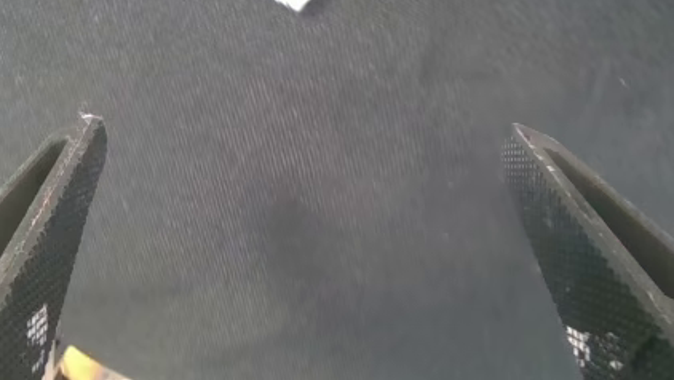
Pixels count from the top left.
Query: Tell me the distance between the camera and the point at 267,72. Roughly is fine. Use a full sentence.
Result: The point at 267,72 sits 8 in from the camera.
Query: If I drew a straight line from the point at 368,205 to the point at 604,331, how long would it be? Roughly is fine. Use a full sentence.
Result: The distance from the point at 368,205 to the point at 604,331 is 5 in.
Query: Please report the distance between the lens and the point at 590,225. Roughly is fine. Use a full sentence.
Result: From the viewpoint of this photo, the point at 590,225 is 4 in away.
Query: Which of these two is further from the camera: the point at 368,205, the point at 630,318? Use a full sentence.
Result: Between the point at 630,318 and the point at 368,205, the one that lies farther from the camera is the point at 368,205.
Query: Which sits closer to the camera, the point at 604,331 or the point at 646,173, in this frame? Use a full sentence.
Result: Comparing the point at 604,331 and the point at 646,173, the smaller distance from the camera belongs to the point at 604,331.
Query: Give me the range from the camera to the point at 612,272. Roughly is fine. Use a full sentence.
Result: The point at 612,272 is at a depth of 4 in.
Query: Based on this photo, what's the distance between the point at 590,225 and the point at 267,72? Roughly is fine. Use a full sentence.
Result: The Euclidean distance from the point at 590,225 to the point at 267,72 measures 5 in.
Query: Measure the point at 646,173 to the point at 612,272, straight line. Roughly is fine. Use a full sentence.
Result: Measured point to point, the point at 646,173 and the point at 612,272 are 6 in apart.
